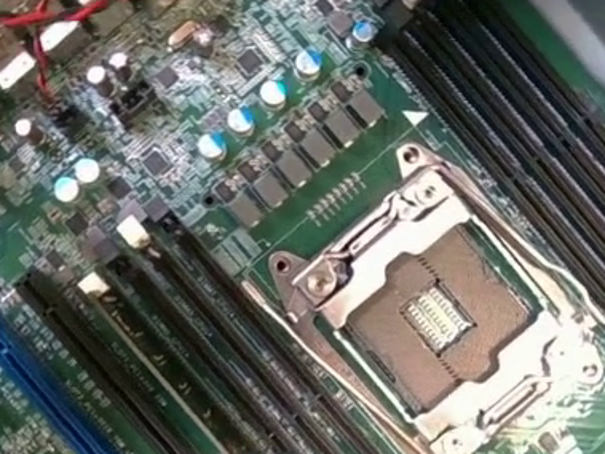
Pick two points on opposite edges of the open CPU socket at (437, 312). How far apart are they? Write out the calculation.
Physical span ~ 8.9 cm
Edges: (354, 224), (536, 416)
Span in pixels = sqrt((536 - 354)**2 + (416 - 224)**2) = 265 px
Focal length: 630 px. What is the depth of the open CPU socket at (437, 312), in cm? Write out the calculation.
Depth = focal length * physical span / span in pixels = 630 * 8.9 / 265 = 21.2 cm
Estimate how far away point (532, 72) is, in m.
0.204
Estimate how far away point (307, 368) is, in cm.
21.1
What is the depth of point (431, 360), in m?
0.209
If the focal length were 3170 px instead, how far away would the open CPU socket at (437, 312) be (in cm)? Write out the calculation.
Depth = focal length * physical span / span in pixels = 3170 * 8.9 / 265 = 106.5 cm
